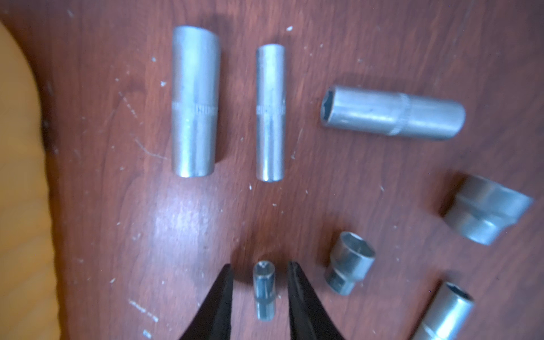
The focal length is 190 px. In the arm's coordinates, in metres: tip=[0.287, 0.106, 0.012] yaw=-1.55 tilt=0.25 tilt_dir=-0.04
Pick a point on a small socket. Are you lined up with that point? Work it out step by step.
Small socket: at (264, 291)
Spot straight below the gripper: (266, 276)
Offset right in the picture ≈ 0.000 m
Offset up in the picture ≈ -0.004 m
Picture right, in the arm's axes = (cos(yaw), sin(yaw)) = (cos(-1.55), sin(-1.55)) = (0.021, -1.000)
Picture up, in the arm's axes = (-sin(yaw), cos(yaw)) = (1.000, 0.021)
Move = offset right × picture right + offset up × picture up = 0.000 × (0.021, -1.000) + (-0.004) × (1.000, 0.021) = (-0.004, 0.000) m
Goal = tip + move = (0.287, 0.106) + (-0.004, 0.000) = (0.283, 0.106) m
Distance to move = √((-0.004)² + 0.000²) = 0.004 m
Lined up (within 0.02 m)? 0.004 < 0.02, so yes
